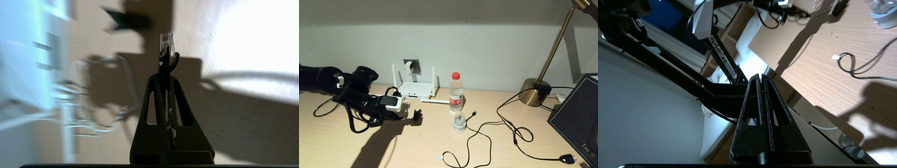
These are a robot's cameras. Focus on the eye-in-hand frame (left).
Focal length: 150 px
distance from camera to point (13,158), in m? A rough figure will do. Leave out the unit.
0.35

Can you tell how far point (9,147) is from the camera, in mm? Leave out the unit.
341

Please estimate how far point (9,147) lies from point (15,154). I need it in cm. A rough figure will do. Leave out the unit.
3

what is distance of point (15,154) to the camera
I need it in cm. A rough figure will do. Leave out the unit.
36

